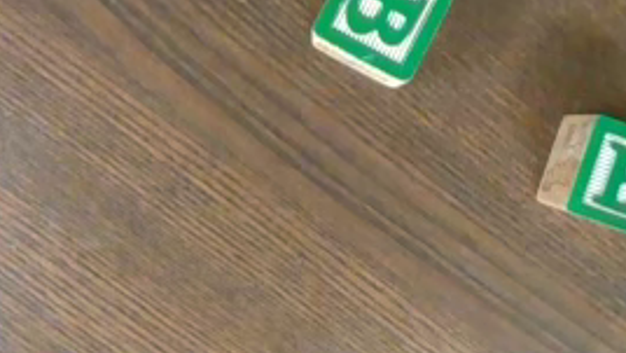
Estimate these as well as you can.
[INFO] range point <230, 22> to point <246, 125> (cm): 3.1
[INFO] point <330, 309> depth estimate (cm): 24.3
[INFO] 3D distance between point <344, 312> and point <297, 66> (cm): 7.8
